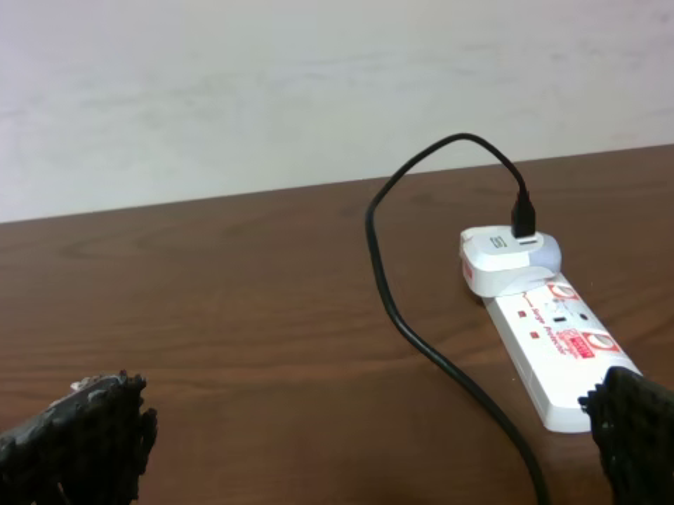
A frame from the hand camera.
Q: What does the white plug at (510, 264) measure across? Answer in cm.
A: 4.9 centimeters
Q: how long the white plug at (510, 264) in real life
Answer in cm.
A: 7.2 centimeters
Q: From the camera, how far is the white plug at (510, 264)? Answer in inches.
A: 13.2 inches
